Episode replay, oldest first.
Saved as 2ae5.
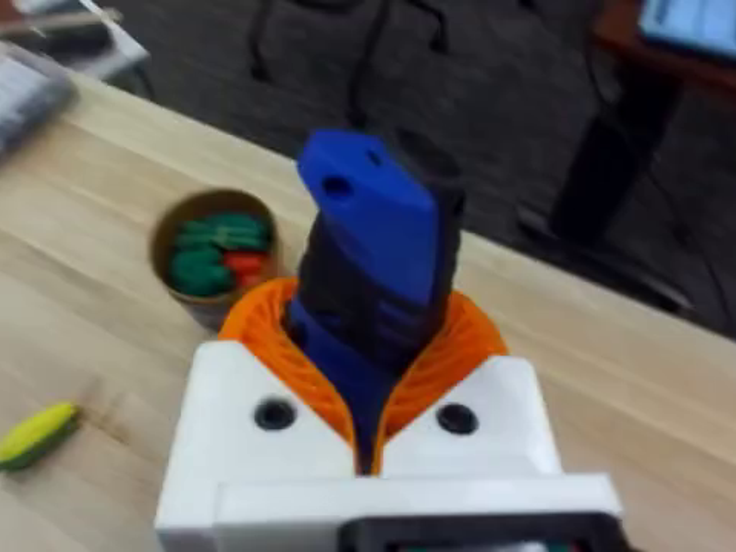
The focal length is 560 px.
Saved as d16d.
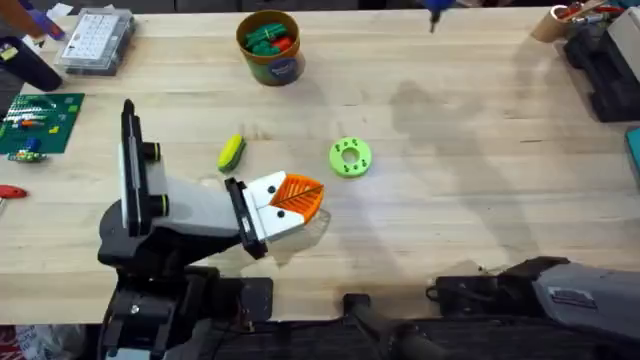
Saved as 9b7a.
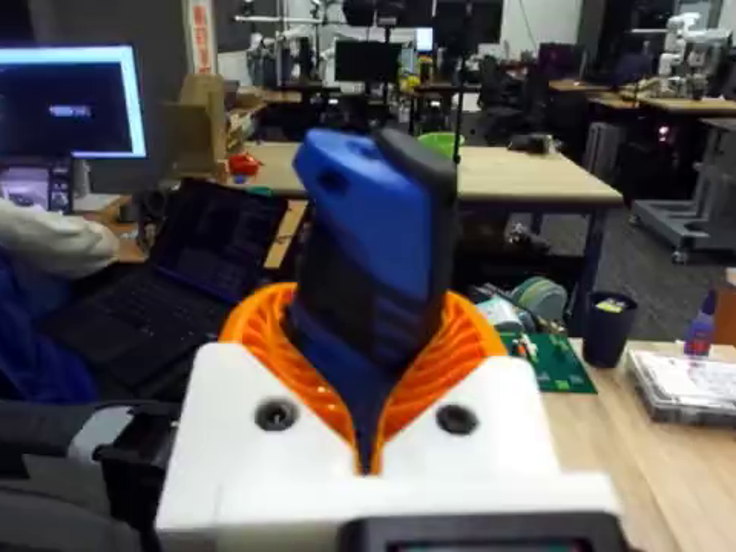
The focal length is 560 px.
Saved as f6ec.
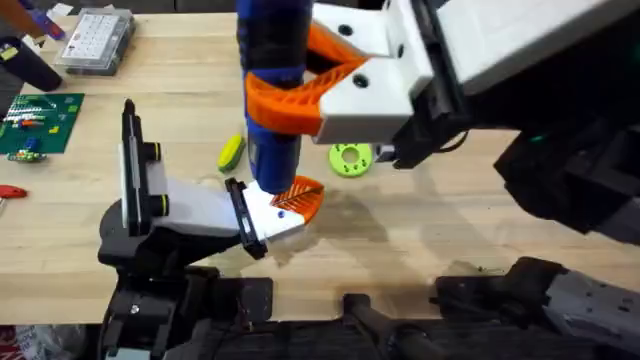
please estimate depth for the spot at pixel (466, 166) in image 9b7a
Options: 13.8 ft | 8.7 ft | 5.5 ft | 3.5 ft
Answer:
8.7 ft
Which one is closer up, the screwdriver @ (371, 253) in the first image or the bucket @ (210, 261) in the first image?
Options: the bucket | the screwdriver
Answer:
the screwdriver
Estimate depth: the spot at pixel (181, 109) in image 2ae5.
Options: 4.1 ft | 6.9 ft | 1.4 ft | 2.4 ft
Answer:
6.9 ft
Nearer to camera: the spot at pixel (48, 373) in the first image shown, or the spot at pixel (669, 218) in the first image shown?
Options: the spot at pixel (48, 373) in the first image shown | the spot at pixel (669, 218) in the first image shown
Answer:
the spot at pixel (48, 373) in the first image shown
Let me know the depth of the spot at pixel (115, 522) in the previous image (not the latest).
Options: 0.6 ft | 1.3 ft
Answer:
1.3 ft
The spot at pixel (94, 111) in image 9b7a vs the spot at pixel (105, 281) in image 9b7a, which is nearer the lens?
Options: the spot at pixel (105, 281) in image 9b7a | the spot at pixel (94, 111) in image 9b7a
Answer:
the spot at pixel (105, 281) in image 9b7a
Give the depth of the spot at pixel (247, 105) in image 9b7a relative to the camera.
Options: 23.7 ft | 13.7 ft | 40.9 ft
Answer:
13.7 ft
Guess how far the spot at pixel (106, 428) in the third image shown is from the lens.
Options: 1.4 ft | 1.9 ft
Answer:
1.4 ft
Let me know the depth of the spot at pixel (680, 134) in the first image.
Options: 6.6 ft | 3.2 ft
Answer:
6.6 ft
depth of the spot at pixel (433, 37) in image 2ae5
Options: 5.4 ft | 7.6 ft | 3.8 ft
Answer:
7.6 ft
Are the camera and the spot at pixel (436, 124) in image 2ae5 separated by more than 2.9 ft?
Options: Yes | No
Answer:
Yes
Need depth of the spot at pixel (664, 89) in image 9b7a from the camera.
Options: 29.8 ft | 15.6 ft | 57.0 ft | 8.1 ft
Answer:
15.6 ft
